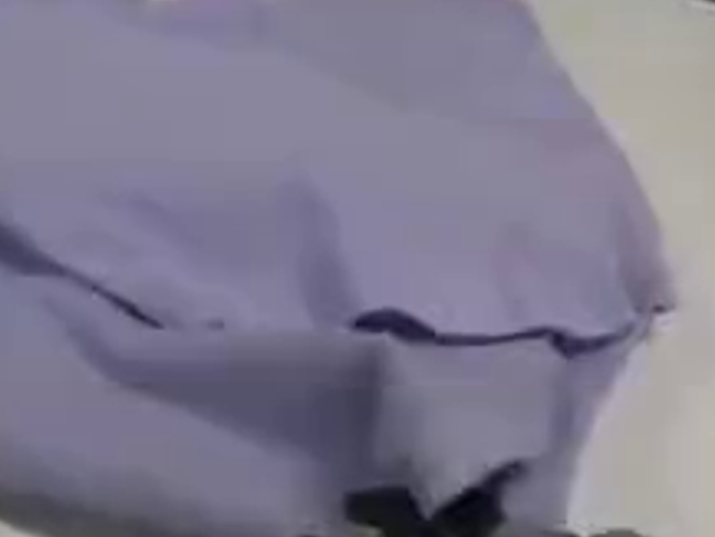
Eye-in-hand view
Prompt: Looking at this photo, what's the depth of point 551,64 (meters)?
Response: About 0.51m from the camera.

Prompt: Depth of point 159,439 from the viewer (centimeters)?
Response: Close to 27cm.

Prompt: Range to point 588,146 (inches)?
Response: 17in, roughly.

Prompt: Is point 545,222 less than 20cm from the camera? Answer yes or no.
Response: no

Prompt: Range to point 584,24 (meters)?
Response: Depth: 0.58m.

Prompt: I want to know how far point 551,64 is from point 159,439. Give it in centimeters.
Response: Around 31cm.

